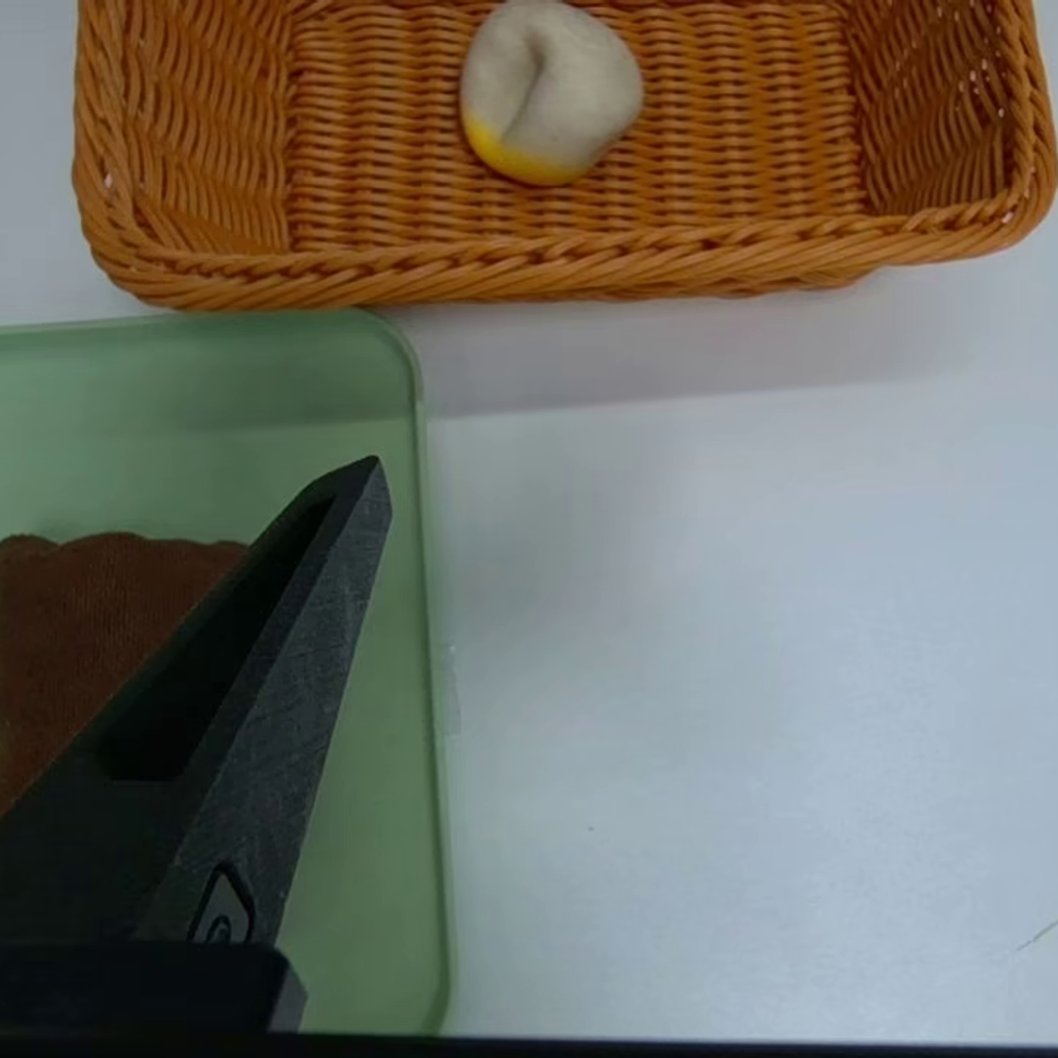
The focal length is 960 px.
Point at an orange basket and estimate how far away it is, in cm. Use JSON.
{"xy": [836, 149], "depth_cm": 37.4}
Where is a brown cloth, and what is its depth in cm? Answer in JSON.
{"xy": [99, 592], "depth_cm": 27.4}
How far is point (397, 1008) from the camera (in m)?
0.309
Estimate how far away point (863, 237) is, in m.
0.282
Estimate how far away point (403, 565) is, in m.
0.342
